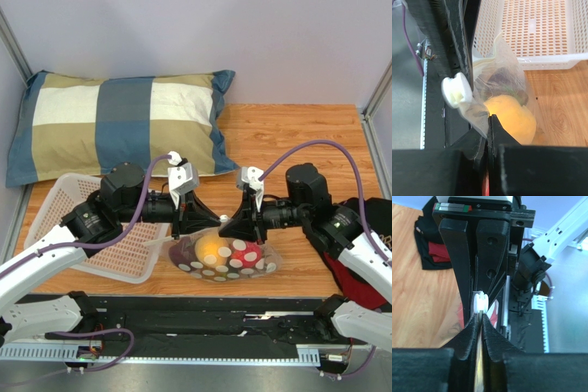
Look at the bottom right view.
- the white slider at <480, 303> along-axis offset from the gripper tips (centimetres): 1.2
